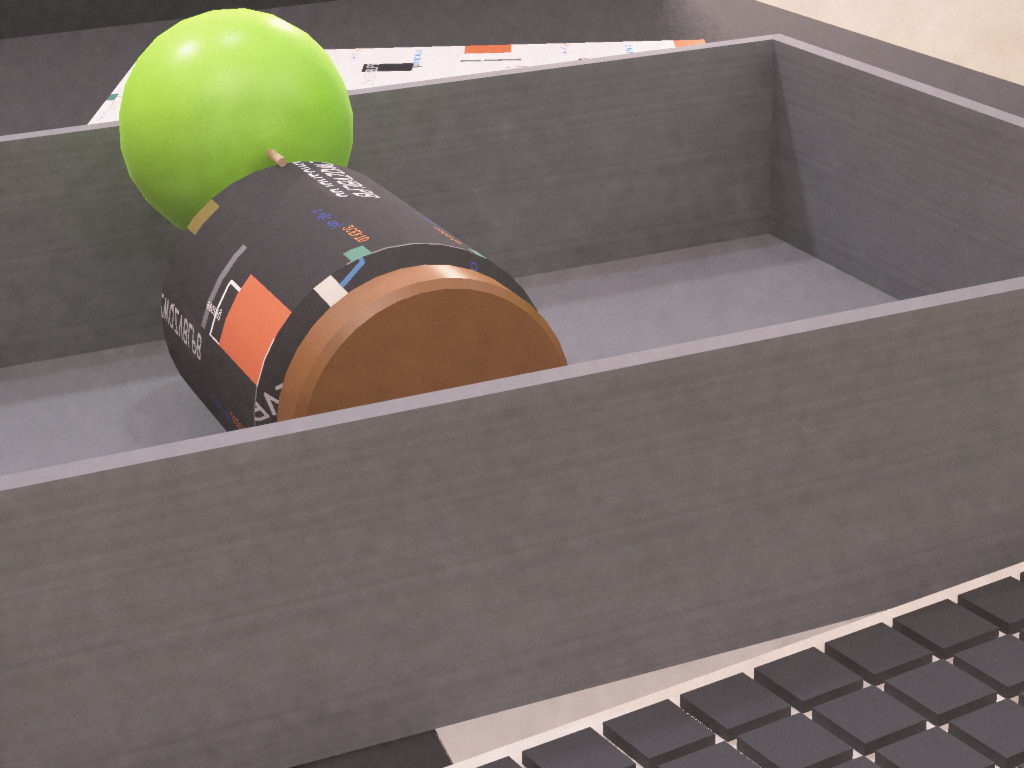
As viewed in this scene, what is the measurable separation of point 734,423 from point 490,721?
0.084m

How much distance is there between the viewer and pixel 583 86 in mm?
681

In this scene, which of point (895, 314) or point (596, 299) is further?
point (596, 299)

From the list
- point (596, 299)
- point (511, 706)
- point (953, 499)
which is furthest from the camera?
point (596, 299)

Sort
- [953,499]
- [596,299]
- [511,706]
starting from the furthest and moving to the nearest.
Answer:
1. [596,299]
2. [953,499]
3. [511,706]

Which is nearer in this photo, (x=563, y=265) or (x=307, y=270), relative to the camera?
(x=307, y=270)

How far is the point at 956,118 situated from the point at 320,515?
29.9 cm

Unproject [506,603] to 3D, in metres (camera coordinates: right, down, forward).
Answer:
(-0.001, 0.047, 0.427)

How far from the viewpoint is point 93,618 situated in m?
0.387

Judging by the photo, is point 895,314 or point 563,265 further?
point 563,265

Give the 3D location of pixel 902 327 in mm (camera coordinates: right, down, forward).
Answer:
(87, -13, 447)

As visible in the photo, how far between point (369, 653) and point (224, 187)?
0.603 feet

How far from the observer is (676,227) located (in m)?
0.716

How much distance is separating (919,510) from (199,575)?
6.84 inches

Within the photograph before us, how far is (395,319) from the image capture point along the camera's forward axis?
0.462m

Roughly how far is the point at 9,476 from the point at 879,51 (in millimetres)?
725

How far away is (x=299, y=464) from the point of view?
39.5 cm

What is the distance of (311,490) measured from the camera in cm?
39.8

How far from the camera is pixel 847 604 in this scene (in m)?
0.468

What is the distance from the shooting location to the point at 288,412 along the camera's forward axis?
46.5cm

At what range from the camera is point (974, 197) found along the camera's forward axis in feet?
2.020

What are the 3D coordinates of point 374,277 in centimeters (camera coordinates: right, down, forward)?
(-3.3, -2.5, 47.4)

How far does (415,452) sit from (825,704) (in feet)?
0.319
